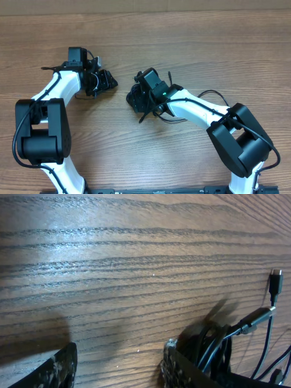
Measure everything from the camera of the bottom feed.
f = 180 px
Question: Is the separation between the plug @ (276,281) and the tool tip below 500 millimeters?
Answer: yep

